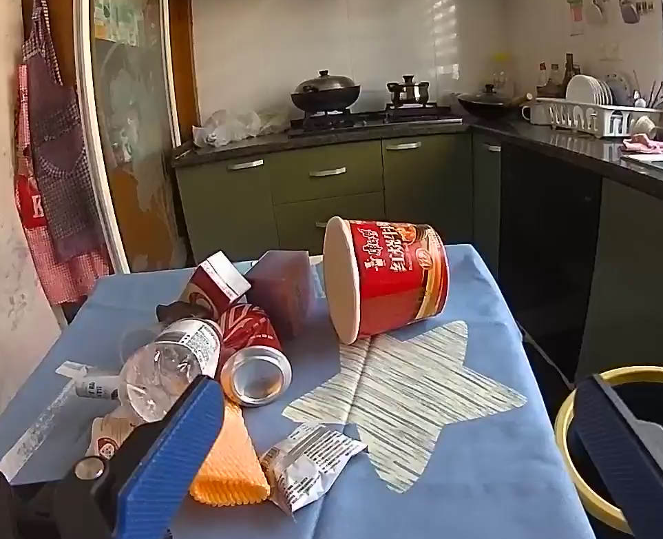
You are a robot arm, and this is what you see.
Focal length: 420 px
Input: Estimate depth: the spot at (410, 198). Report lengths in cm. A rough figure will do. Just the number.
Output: 174
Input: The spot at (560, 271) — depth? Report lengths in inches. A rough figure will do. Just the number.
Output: 44
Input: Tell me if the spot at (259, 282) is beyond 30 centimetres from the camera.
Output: yes
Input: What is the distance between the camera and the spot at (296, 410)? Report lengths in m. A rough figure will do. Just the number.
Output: 0.33
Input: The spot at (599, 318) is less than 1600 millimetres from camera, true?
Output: yes
